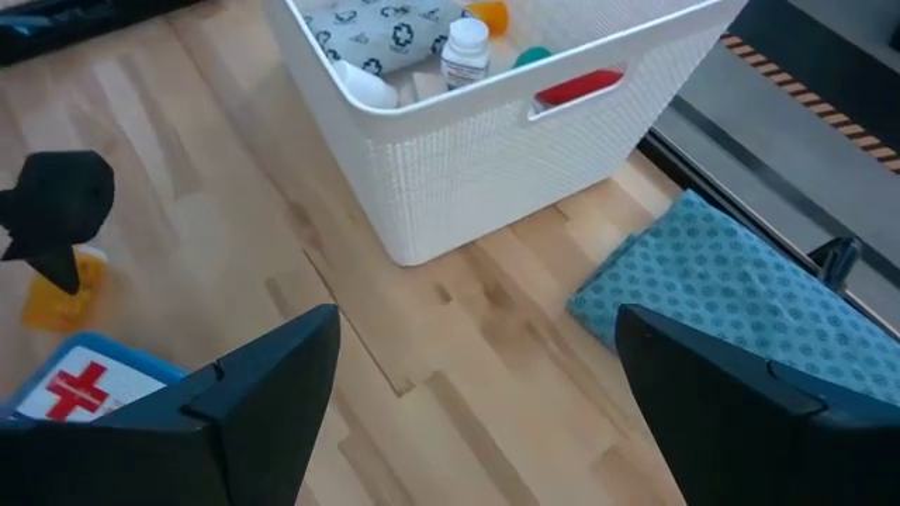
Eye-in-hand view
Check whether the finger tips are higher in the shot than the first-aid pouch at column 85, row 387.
Yes.
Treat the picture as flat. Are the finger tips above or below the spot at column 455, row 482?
The finger tips appear above the spot at column 455, row 482 in the picture.
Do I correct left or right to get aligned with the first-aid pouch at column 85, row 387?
Hmm, left.
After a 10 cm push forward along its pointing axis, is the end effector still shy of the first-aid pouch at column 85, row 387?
yes
